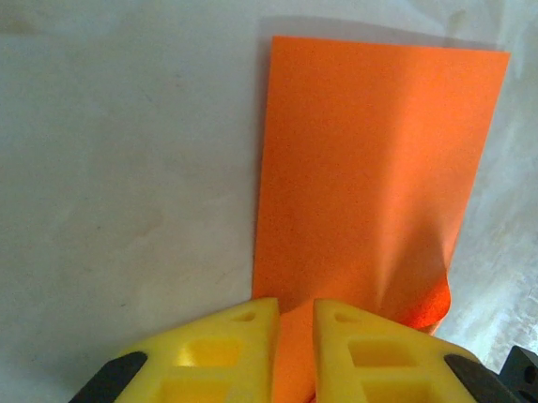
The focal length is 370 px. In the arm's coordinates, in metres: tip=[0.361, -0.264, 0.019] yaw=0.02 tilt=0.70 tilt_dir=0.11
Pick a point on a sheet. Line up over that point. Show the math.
Sheet: at (373, 159)
Going straight down, the gripper lands at: (287, 309)
Gap right in the image ≈ 0.027 m
Gap up in the image ≈ 0.036 m
Image right, in the arm's axes = (cos(yaw), sin(yaw)) = (cos(0.02), sin(0.02)) = (1.000, 0.020)
Image up, in the arm's axes = (-sin(yaw), cos(yaw)) = (-0.020, 1.000)
Move = gap right * image right + gap up * image up = 0.027 * (1.000, 0.020) + 0.036 * (-0.020, 1.000) = (0.026, 0.037) m
Target = tip + move = (0.361, -0.264) + (0.026, 0.037) = (0.387, -0.227) m
Length of the move = sqrt(0.026^2 + 0.037^2) = 0.045 m
Lined up before moving (within 0.02 m)? 0.045 >= 0.02, so no
